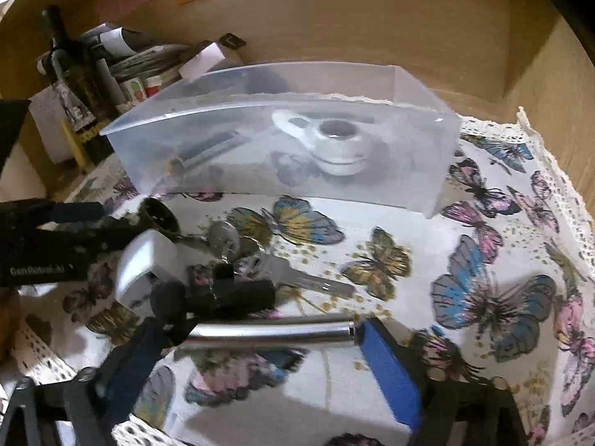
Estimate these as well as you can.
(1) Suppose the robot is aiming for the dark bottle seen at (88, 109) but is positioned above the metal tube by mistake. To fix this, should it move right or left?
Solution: left
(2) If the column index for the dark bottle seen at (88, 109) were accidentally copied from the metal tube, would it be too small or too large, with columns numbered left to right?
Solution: too large
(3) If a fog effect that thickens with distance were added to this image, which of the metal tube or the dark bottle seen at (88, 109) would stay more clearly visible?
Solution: the metal tube
